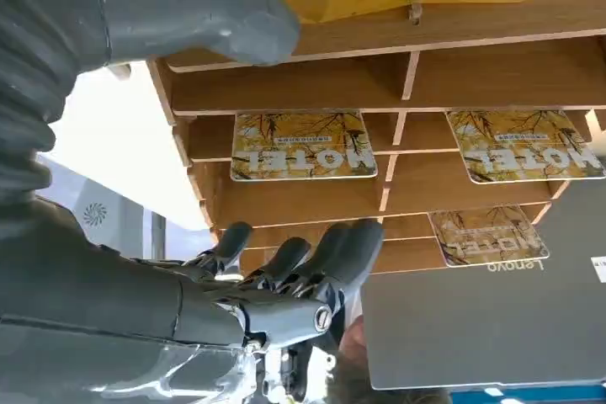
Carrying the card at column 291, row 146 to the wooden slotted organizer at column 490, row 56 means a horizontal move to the right in the frame.
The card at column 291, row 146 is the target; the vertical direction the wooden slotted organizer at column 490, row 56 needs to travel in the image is down.
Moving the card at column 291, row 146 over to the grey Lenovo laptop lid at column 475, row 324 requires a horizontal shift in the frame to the right.
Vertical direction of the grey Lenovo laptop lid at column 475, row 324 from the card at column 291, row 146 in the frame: down
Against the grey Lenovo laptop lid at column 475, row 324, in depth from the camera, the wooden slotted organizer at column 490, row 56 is closer.
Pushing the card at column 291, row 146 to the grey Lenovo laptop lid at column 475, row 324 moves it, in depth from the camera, farther
